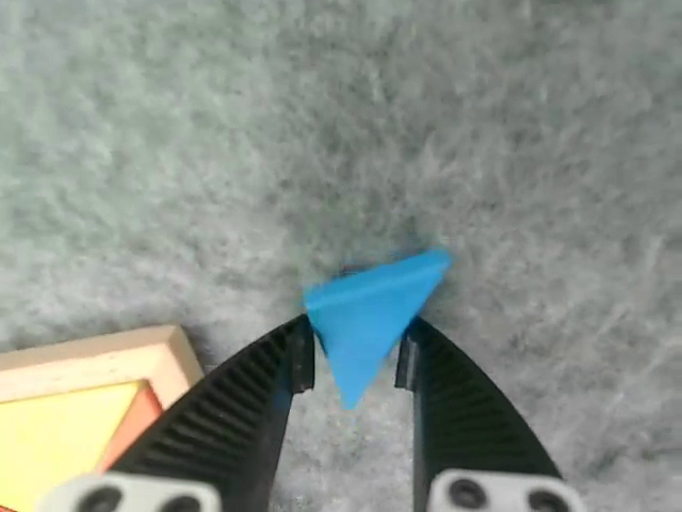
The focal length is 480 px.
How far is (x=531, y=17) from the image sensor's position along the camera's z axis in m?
0.093

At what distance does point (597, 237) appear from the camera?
112mm

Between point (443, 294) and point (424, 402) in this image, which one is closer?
point (424, 402)

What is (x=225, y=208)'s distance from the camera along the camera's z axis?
11.1 centimetres

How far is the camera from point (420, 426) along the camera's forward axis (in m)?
0.091

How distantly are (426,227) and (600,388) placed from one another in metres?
0.069

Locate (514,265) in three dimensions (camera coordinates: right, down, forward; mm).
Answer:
(39, 2, 116)

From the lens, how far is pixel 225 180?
10.8cm

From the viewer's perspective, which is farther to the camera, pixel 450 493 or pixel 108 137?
pixel 108 137

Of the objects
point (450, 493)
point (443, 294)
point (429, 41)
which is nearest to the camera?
point (450, 493)

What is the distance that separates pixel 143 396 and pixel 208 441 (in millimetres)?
49

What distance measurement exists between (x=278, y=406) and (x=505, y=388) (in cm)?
6.6

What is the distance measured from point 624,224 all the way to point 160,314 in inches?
4.52

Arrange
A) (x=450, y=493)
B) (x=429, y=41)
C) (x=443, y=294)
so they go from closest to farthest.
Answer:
(x=450, y=493)
(x=429, y=41)
(x=443, y=294)

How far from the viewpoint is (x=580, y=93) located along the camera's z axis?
9.8 cm

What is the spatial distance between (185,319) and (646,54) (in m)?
0.119

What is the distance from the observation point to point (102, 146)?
105 mm

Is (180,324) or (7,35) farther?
(180,324)

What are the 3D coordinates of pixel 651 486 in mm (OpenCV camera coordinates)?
(93, 71, 147)

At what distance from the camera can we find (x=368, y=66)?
0.318ft

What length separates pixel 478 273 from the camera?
0.384ft

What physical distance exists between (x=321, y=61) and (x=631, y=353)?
0.106 metres

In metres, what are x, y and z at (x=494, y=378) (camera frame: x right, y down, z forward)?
(0.039, 0.033, 0.131)
